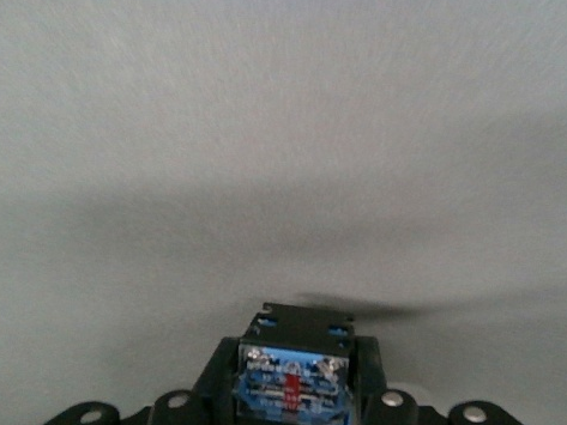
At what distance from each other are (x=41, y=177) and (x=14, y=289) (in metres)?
0.05

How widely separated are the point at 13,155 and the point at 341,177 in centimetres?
12.8

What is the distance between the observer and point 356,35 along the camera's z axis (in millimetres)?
148

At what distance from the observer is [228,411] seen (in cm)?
14.1

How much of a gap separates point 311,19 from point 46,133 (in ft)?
0.36

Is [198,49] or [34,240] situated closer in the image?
[198,49]

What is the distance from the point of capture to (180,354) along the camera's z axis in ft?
0.64

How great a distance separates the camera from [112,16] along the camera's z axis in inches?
6.46

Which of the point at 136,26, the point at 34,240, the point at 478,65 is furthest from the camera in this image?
the point at 34,240

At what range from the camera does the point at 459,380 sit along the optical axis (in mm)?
171

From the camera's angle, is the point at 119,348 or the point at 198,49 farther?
the point at 119,348

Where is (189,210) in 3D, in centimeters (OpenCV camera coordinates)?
(-3.5, -0.1, 17.7)

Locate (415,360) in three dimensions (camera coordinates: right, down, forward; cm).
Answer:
(5.0, 5.6, 17.3)

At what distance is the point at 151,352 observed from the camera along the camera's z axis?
197 millimetres

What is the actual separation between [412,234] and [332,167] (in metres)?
0.04

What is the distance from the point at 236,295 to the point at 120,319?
0.05 m

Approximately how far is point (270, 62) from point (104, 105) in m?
0.06

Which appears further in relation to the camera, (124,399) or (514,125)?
(124,399)

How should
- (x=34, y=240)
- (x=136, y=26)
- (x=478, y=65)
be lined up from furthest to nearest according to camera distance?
(x=34, y=240) > (x=136, y=26) > (x=478, y=65)

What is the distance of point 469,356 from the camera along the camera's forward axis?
6.59 inches

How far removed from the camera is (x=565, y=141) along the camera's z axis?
5.58 inches

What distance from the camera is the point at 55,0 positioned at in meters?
0.17

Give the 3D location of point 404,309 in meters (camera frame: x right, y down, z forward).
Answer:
(0.045, 0.036, 0.168)
